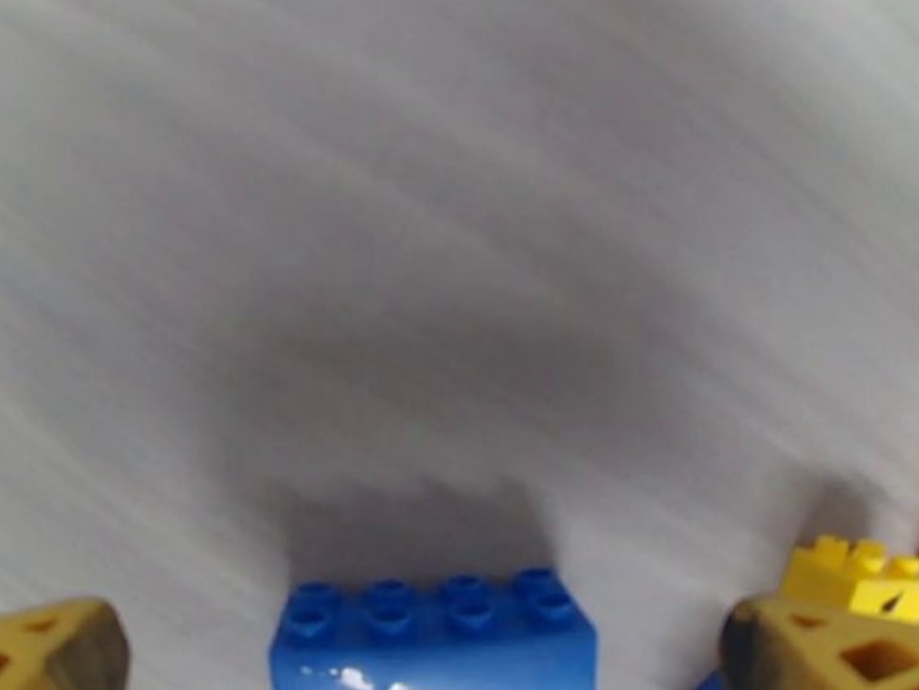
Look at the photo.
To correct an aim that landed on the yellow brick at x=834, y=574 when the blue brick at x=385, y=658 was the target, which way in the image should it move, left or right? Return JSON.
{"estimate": "left"}
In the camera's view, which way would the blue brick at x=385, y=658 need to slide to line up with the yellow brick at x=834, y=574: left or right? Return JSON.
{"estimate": "right"}
